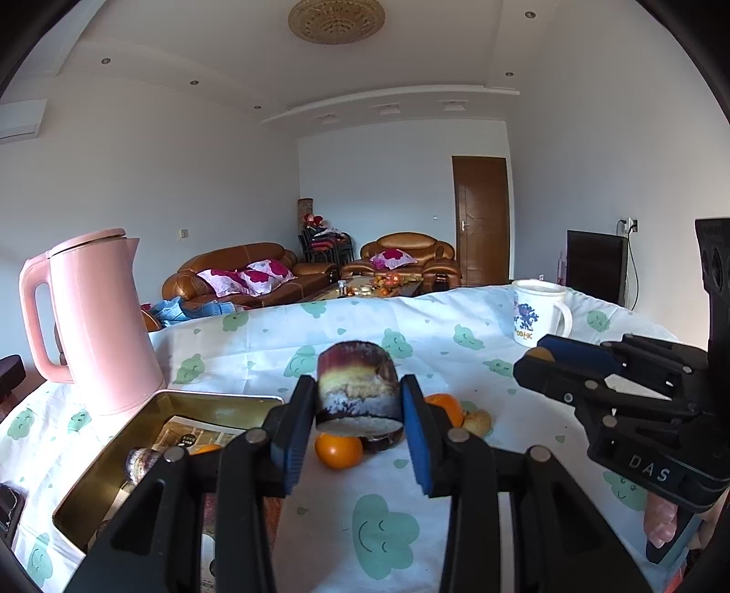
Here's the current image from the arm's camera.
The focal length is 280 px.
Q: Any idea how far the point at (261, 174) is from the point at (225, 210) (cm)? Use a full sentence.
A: The segment joining the point at (261, 174) and the point at (225, 210) has a length of 95.9cm.
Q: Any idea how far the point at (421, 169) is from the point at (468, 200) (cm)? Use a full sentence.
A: The segment joining the point at (421, 169) and the point at (468, 200) has a length of 87.8cm.
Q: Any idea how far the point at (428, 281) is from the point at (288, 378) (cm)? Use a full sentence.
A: The segment joining the point at (428, 281) and the point at (288, 378) has a length of 305.9cm.
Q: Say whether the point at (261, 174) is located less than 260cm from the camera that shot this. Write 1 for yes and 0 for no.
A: 0
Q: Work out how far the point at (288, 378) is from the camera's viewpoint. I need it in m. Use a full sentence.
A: The depth of the point at (288, 378) is 0.354m.
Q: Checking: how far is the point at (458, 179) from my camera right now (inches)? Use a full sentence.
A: Looking through the camera, the point at (458, 179) is about 149.2in away.
